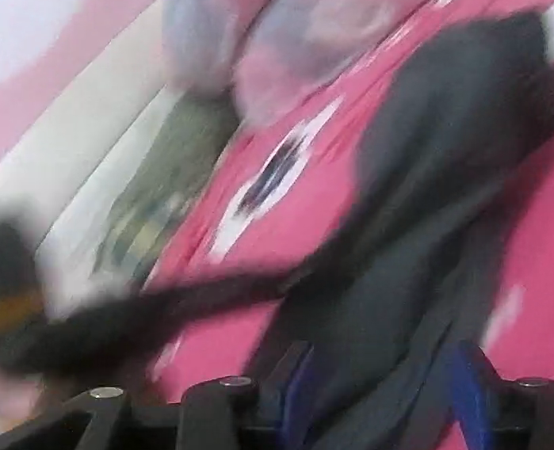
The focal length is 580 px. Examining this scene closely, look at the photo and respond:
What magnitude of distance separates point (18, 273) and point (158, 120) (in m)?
1.200

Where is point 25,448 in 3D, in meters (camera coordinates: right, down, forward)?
(-0.038, 0.032, 0.078)

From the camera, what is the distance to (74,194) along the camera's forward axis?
1300 millimetres

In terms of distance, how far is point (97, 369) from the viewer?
0.766 ft

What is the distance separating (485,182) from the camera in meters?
0.301

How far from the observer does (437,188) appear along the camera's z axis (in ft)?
0.994

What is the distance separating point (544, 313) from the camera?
24.5cm

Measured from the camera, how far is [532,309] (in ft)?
0.831

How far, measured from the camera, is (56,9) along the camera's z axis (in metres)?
1.475

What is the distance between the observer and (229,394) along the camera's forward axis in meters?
0.093

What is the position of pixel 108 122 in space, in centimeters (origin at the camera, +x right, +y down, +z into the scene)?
(-40.9, -24.0, 137.6)

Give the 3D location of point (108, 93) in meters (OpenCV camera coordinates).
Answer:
(-0.421, -0.313, 1.395)

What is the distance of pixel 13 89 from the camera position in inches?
52.18

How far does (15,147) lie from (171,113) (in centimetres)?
38.1

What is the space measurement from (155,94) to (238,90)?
1.327ft

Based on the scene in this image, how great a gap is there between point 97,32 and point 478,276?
1.393 metres

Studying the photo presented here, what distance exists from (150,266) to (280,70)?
0.432 metres
